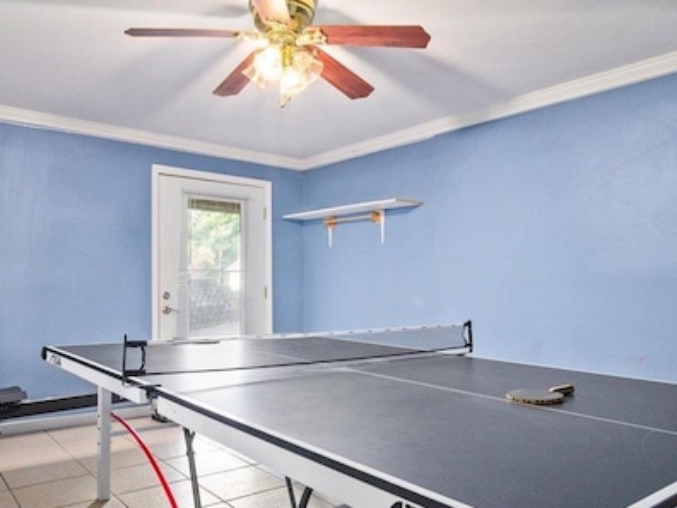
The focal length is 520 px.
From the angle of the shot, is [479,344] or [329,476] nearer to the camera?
[329,476]

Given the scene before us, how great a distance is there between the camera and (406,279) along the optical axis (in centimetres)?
444

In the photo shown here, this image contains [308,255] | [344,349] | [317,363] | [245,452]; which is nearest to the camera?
[245,452]

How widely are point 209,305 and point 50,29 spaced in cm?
277

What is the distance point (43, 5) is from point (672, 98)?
331 cm

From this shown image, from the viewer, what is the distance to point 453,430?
4.11ft

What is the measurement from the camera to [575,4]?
2.49 metres

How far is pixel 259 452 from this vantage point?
1170 mm

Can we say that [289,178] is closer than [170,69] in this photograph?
No

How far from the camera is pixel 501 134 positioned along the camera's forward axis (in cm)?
385

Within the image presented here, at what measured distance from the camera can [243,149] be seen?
507 centimetres

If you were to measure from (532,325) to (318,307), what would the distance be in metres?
2.34

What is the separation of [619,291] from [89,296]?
152 inches

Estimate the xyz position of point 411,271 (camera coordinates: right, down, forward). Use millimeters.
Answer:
(606, 152, 4400)

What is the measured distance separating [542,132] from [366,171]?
5.60 feet

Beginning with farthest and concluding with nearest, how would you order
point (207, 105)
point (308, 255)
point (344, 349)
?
1. point (308, 255)
2. point (207, 105)
3. point (344, 349)

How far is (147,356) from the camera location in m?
2.40

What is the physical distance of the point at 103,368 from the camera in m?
1.96

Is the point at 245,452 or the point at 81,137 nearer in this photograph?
the point at 245,452

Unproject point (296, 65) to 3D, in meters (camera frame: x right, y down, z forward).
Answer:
(-0.18, -0.80, 2.28)

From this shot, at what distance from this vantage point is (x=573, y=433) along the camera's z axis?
124 cm

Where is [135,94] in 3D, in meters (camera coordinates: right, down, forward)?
(-1.38, -1.08, 3.60)

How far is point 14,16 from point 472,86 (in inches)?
102
